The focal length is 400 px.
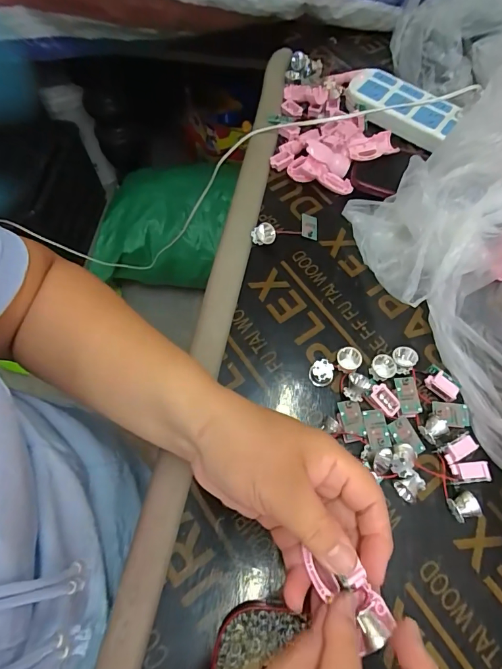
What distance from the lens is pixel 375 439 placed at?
1.115 feet

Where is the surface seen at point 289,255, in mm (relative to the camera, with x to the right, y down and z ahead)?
(45, -89, 435)

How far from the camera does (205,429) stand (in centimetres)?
24.5

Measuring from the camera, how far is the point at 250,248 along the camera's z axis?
0.44 metres

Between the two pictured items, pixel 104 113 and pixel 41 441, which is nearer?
pixel 41 441

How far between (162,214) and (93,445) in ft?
2.41

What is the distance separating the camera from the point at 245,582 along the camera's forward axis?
0.32m

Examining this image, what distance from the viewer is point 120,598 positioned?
1.013ft

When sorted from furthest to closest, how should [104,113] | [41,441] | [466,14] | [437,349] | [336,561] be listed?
[104,113], [466,14], [437,349], [41,441], [336,561]

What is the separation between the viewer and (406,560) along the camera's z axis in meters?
0.32

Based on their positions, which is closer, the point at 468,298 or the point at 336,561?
the point at 336,561

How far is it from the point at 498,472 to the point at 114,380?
325 millimetres

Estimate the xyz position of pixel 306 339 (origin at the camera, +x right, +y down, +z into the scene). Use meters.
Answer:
(0.058, 0.004, 0.396)

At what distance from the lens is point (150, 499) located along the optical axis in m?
0.33

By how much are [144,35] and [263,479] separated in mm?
769

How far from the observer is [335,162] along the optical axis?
470 millimetres

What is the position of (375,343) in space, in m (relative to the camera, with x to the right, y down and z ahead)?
(0.128, 0.008, 0.393)

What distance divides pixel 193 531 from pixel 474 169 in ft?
1.30

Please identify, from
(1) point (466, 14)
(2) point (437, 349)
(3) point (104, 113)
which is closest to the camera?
(2) point (437, 349)

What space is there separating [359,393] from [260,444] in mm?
151

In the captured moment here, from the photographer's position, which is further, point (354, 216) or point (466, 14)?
point (466, 14)

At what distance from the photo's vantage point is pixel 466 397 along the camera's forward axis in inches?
13.88

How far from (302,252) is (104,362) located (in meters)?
0.24
